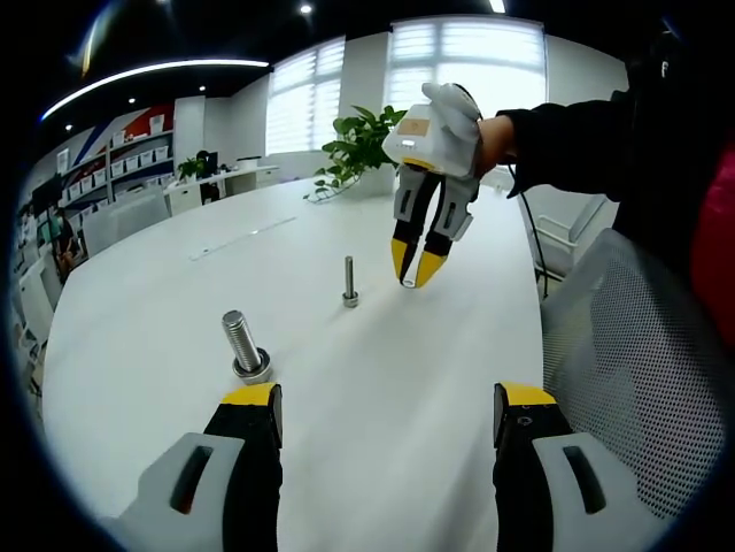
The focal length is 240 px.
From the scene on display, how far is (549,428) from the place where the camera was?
0.207 ft

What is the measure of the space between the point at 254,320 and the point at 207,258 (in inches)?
9.75

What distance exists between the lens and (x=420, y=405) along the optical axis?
175mm

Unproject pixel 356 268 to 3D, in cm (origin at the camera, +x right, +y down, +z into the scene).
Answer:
(-4.0, -1.9, 37.0)

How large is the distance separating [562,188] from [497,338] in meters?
0.20

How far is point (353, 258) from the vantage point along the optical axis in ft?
1.31

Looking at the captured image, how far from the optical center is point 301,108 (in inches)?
114.95

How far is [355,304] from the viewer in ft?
0.94

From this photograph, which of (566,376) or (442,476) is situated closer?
(442,476)

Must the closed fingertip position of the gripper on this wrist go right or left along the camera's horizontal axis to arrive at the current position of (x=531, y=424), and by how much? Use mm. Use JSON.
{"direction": "right", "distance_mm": 54}

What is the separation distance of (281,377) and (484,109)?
8.552ft

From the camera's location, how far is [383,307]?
0.29m

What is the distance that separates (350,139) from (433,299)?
739mm

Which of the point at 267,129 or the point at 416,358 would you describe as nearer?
the point at 416,358

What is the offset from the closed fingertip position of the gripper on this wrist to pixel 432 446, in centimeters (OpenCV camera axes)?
(3.2, 6.0, 2.7)

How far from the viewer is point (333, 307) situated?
0.920ft

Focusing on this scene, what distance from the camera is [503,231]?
62.1cm

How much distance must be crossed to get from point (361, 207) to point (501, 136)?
1.826 feet

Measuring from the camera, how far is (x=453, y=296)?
1.045 feet

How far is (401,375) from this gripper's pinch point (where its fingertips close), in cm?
9.1

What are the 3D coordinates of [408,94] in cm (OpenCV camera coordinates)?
(28.2, -206.2, 210.9)

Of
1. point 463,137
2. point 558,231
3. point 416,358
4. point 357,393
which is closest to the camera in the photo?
point 463,137

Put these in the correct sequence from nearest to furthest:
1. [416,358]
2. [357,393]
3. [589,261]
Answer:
[357,393] → [416,358] → [589,261]

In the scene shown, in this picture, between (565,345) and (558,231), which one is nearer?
(565,345)

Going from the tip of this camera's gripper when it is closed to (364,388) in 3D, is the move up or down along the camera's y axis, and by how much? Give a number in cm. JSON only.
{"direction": "down", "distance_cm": 3.0}

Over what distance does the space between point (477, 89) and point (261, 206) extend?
7.701 ft

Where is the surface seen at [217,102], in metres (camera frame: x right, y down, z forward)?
(-3.560, -3.834, 3.236)
